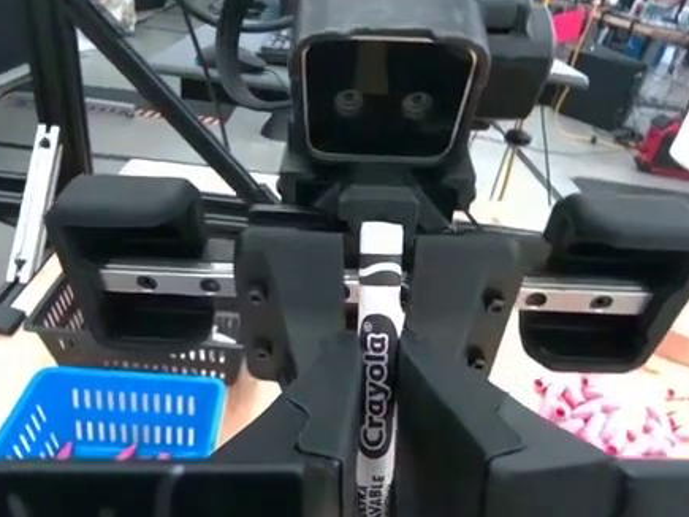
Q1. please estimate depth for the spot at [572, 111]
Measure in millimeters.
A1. 4116 millimeters.

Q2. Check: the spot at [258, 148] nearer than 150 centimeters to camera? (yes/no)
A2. No.

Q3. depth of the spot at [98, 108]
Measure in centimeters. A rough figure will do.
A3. 323 centimeters.

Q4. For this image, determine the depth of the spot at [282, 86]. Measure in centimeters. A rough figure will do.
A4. 91 centimeters.

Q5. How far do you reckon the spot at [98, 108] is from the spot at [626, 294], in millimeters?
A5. 3613 millimeters.

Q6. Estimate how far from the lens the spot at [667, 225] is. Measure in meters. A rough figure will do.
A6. 0.14 meters.

